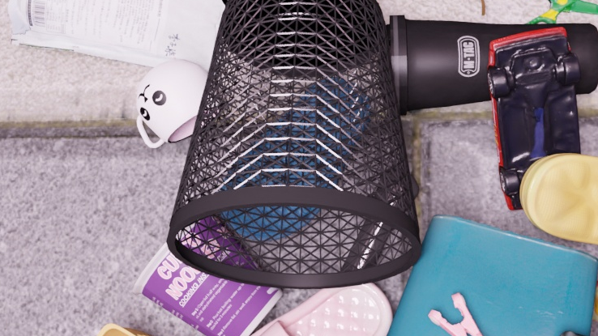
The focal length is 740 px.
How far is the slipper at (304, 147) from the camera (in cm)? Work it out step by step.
Edge pixels: (361, 91), (235, 233)
Actual size across the line of sight ≈ 20.8 cm
Apparent size = √((361 - 235)² + (233 - 91)²) = 190 px
Distance from the camera = focal length · actual size / apparent size = 740 · 20.8 / 190 = 81.0 cm
